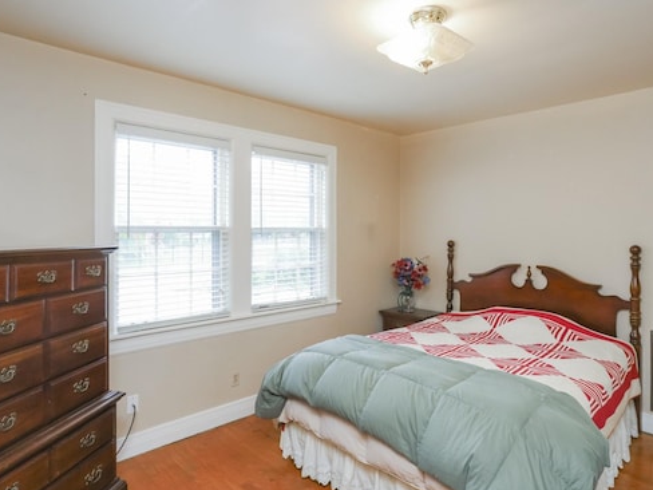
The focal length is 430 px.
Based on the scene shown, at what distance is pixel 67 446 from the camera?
206 cm

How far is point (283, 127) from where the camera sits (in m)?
3.60

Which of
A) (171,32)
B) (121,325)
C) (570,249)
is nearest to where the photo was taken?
(171,32)

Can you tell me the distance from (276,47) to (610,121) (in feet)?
8.58

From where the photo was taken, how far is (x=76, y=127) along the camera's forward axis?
2.61 m

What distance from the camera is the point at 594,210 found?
329cm

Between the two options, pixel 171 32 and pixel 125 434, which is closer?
pixel 171 32

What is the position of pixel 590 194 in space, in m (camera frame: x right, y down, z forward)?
(2.12, -0.40, 3.31)

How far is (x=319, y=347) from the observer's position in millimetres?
2726

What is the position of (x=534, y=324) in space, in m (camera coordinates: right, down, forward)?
(1.62, 0.62, 3.26)

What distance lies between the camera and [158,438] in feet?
9.73

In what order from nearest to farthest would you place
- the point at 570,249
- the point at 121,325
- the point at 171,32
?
the point at 171,32
the point at 121,325
the point at 570,249

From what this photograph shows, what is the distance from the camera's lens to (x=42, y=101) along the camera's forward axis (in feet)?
8.15

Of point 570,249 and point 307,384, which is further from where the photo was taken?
point 570,249

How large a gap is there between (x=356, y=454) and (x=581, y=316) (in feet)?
7.25

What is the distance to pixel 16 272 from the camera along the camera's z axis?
1.82 m

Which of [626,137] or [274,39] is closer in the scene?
[274,39]

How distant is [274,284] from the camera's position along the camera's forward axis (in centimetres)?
365

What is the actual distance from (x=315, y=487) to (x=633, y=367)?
2298 mm

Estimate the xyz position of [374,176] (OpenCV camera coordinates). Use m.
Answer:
(0.50, -0.72, 4.40)

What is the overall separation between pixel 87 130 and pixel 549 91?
3.20 metres

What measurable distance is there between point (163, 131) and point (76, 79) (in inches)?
22.1

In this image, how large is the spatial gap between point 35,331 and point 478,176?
3595 millimetres
